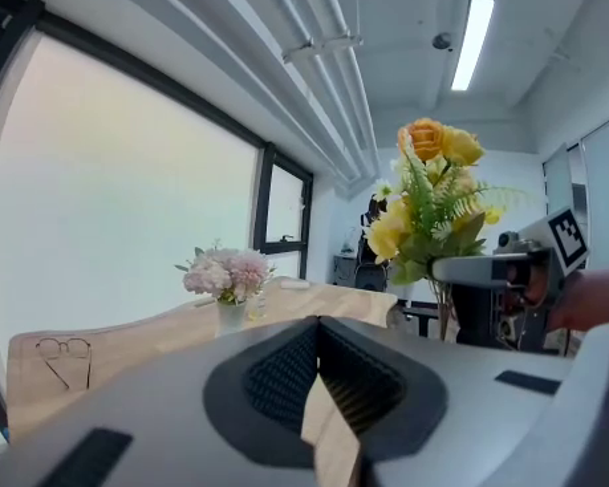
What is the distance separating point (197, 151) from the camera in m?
1.037

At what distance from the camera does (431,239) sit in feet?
0.560

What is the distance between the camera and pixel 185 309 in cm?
72.3

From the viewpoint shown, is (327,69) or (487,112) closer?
(327,69)

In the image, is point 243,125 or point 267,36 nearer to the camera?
point 267,36

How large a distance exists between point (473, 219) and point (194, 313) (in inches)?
33.45

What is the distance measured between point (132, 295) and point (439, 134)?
3.980 ft

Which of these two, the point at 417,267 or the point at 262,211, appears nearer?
the point at 417,267

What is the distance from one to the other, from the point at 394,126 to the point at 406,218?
3647 mm

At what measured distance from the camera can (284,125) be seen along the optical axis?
1239 mm

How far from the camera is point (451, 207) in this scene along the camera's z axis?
14.7 centimetres

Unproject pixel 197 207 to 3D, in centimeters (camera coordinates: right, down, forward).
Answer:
(-64.6, -20.3, 110.9)

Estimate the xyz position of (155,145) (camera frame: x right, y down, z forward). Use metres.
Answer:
(-0.761, -0.474, 0.808)

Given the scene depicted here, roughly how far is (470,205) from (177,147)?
4.091 ft

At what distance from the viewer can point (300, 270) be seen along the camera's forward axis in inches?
97.91

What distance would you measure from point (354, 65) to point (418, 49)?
1.882 m

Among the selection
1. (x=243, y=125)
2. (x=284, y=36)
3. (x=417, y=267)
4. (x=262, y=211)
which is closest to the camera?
(x=417, y=267)

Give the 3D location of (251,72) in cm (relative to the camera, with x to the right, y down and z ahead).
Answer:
(-31.2, -95.0, 86.7)

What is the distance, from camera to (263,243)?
1.637 m

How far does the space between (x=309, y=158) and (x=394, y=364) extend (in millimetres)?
2008

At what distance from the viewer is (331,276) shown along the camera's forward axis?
8.656 ft

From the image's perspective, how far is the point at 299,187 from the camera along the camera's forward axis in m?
2.213

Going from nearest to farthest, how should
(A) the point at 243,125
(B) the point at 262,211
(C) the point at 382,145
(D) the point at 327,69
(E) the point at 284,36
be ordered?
1. (E) the point at 284,36
2. (D) the point at 327,69
3. (A) the point at 243,125
4. (B) the point at 262,211
5. (C) the point at 382,145
